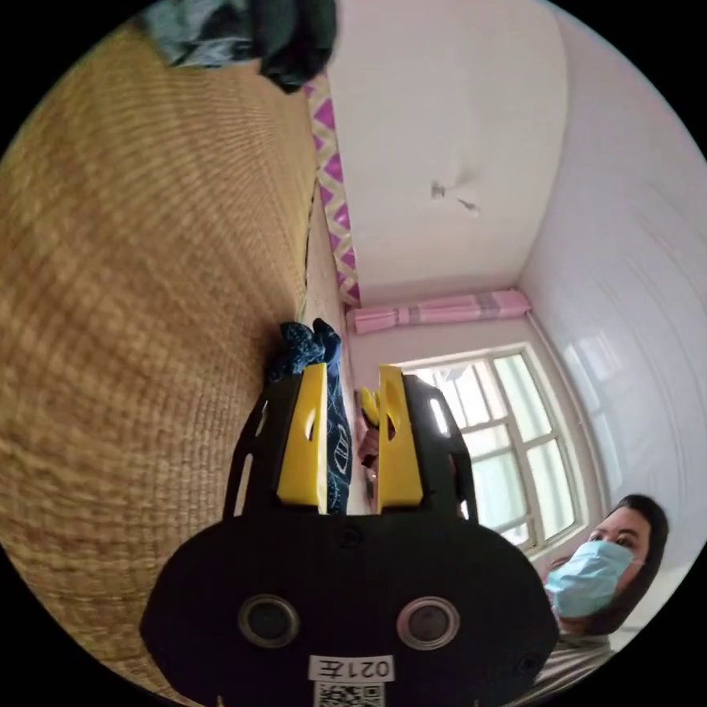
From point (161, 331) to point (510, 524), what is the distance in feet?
8.58

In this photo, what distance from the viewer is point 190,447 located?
0.291 ft

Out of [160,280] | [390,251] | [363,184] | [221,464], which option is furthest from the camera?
[390,251]

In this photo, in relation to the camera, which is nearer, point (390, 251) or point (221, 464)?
point (221, 464)

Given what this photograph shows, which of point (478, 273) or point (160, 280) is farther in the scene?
point (478, 273)

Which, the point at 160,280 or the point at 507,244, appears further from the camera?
the point at 507,244

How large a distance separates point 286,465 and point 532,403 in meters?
2.79

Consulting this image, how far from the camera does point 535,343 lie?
213.6cm

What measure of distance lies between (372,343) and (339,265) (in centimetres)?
86.6

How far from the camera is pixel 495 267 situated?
2214 mm

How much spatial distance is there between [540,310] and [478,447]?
1699 millimetres

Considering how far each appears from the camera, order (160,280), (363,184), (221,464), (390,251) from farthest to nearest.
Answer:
(390,251), (363,184), (221,464), (160,280)

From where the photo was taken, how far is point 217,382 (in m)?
0.12

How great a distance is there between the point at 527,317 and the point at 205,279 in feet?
10.35

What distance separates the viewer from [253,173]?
20.4 centimetres

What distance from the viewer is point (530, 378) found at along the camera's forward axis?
2.12m

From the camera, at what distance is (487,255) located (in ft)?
6.86

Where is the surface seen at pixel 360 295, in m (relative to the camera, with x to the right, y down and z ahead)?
(0.082, -0.659, 2.526)

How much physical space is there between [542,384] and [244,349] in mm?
2866

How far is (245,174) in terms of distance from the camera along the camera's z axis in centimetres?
18.3

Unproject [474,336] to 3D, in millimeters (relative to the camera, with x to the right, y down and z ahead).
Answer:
(1340, -196, 2282)

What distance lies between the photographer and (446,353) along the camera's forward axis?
87.45 inches

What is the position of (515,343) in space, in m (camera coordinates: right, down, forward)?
(1.852, -0.136, 2.184)
